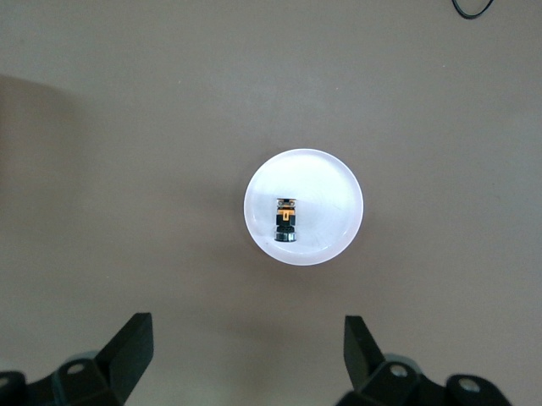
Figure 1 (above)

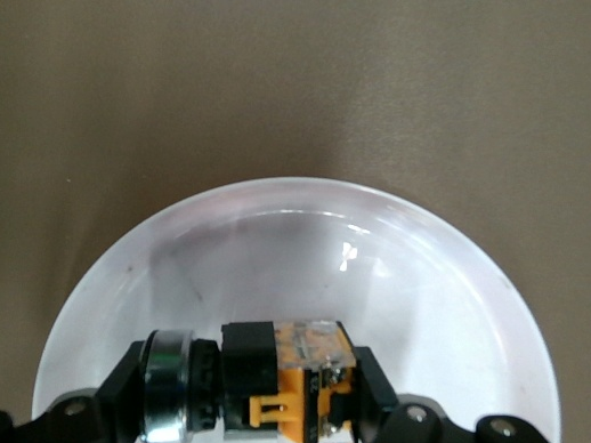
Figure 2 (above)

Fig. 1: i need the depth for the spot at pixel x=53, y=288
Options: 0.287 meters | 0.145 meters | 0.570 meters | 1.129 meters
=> 0.570 meters
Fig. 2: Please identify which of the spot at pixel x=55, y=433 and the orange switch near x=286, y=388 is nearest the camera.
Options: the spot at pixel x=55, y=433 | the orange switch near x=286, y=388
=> the spot at pixel x=55, y=433
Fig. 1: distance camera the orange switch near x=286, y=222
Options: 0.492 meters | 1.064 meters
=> 0.492 meters
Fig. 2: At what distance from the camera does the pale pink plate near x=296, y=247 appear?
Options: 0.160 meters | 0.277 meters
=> 0.160 meters
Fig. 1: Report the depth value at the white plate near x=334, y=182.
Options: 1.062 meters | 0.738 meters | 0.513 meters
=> 0.513 meters
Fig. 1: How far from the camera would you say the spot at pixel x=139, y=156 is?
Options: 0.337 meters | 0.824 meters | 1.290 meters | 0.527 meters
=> 0.527 meters
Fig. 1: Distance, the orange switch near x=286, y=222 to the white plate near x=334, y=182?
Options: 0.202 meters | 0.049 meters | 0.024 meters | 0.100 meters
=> 0.100 meters
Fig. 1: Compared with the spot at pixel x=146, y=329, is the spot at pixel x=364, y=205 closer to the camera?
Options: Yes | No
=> No
